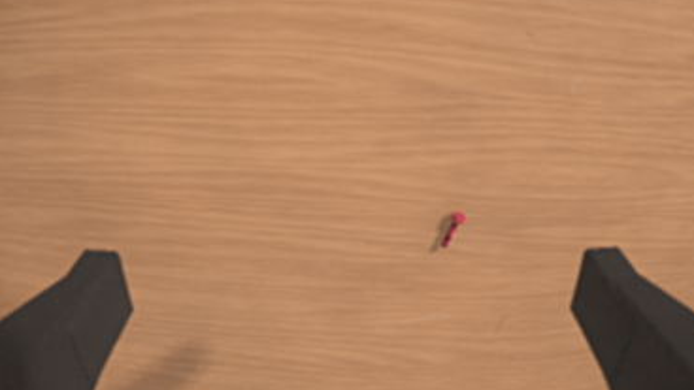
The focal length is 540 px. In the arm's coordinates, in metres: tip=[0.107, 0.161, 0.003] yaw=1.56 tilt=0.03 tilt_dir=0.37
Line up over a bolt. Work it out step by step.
Bolt: pixel (457, 221)
Spot straight below the gripper: (347, 123)
Gap right in the image ≈ 0.044 m
Gap up in the image ≈ -0.042 m
Image right, in the arm's axes = (cos(yaw), sin(yaw)) = (cos(1.56), sin(1.56)) = (0.011, 1.000)
Image up, in the arm's axes = (-sin(yaw), cos(yaw)) = (-1.000, 0.011)
Move = gap right × image right + gap up × image up = 0.044 × (0.011, 1.000) + (-0.042) × (-1.000, 0.011) = (0.042, 0.044) m
Target = tip + move = (0.107, 0.161) + (0.042, 0.044) = (0.149, 0.205) m
Distance to move = √(0.042² + 0.044²) = 0.061 m
Lined up before the move (within 0.02 m)? 0.061 ≥ 0.02, so no
